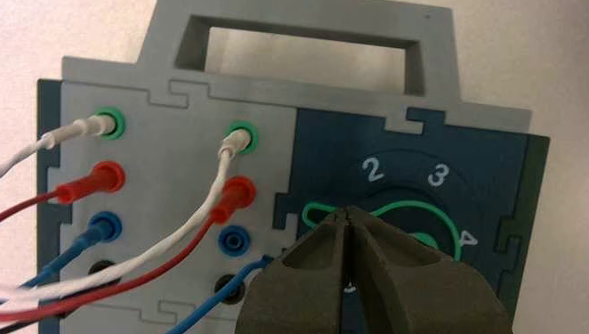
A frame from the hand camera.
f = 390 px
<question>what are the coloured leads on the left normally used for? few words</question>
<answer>making electrical connections</answer>
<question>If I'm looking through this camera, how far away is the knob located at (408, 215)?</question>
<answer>15.6 centimetres</answer>
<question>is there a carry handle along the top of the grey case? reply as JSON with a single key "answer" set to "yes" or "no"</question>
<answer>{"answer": "yes"}</answer>
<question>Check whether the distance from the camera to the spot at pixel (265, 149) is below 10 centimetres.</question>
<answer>nope</answer>
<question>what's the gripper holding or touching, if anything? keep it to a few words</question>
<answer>can't tell, the fingers hide any contact</answer>
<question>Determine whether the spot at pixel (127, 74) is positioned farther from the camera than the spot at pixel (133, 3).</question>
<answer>nope</answer>
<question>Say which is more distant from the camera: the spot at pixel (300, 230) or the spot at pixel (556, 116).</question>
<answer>the spot at pixel (556, 116)</answer>
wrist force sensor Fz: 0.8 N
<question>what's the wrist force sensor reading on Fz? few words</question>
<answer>0.8 N</answer>
